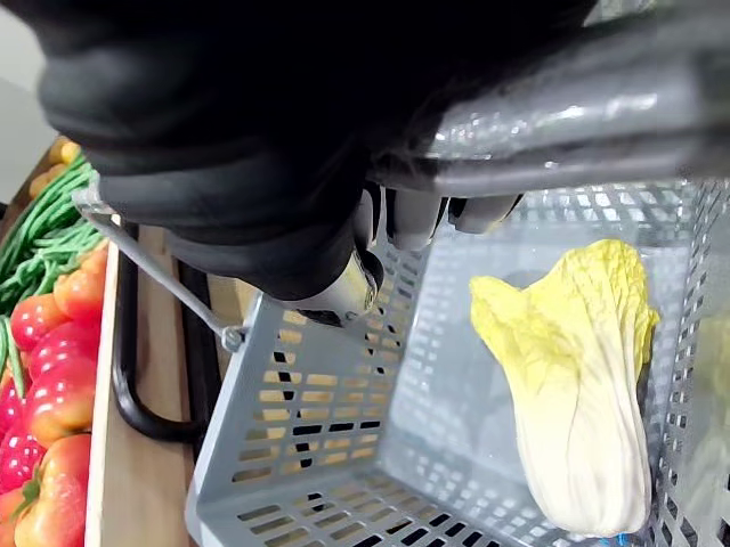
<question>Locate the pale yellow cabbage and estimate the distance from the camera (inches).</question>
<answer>x=576, y=377, 8.9 in</answer>
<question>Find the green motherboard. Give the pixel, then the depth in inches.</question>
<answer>I'd need a view that shows the green motherboard, and this one doesn't.</answer>
